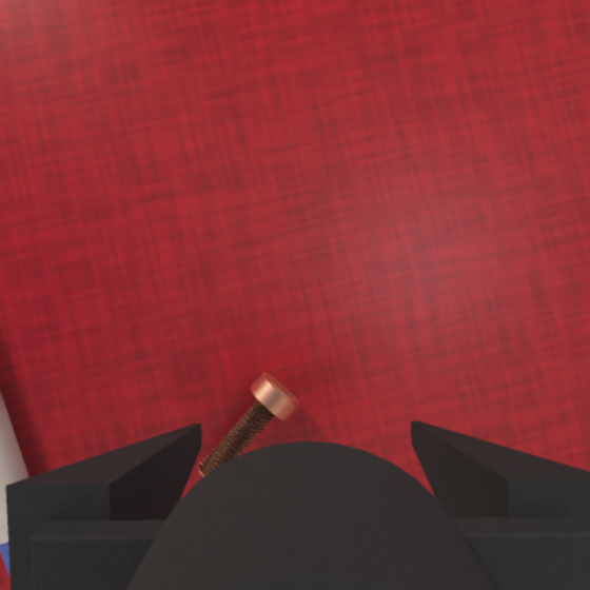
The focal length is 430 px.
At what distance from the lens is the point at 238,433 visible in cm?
18.7

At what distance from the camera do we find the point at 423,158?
0.213 m

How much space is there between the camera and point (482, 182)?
21.4cm

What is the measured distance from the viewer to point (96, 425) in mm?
199

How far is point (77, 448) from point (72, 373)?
0.035 m

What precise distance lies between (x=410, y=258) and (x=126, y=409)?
0.154 metres

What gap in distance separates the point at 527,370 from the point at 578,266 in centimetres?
5.9

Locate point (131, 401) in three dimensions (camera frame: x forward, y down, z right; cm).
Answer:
(20.1, 5.0, -7.7)

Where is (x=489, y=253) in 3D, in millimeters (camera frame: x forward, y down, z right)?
(213, -21, 97)

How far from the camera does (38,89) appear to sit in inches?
8.08

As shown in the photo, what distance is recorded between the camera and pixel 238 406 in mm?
203

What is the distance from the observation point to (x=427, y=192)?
21.3 centimetres

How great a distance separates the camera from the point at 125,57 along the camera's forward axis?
208mm

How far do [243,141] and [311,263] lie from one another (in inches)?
2.70
